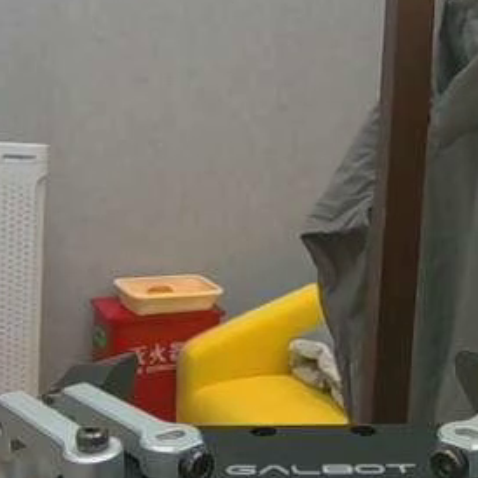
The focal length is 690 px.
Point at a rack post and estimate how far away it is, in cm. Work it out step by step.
Position in the image: (382, 377)
Endpoints: (381, 99), (430, 102)
Apparent span = √((430 − 381)² + (102 − 99)²) = 49 px
Real span ≈ 4.0 cm
Depth = focal length × real span ÷ apparent span = 690 × 4.0 ÷ 49 = 56.3 cm
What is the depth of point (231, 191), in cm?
226.2
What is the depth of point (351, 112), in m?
2.423
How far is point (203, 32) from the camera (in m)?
2.149
